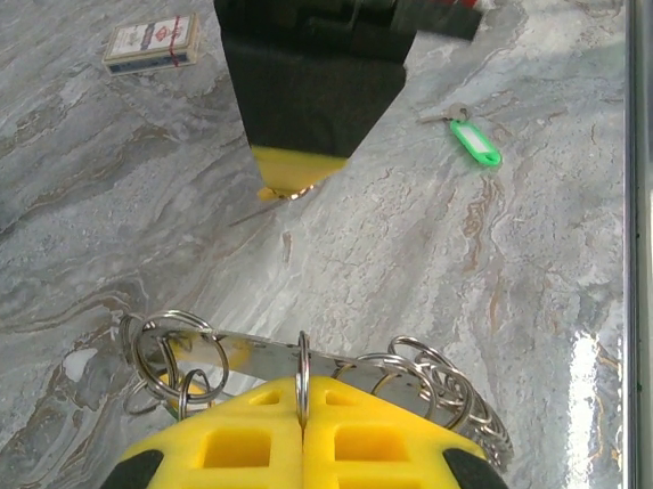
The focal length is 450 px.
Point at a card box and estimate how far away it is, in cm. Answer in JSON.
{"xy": [153, 45], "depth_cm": 42.5}
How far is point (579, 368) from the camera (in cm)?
22.8
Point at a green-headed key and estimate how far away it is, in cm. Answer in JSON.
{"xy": [473, 145], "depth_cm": 31.0}
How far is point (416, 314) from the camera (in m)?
0.258
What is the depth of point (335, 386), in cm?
8.4
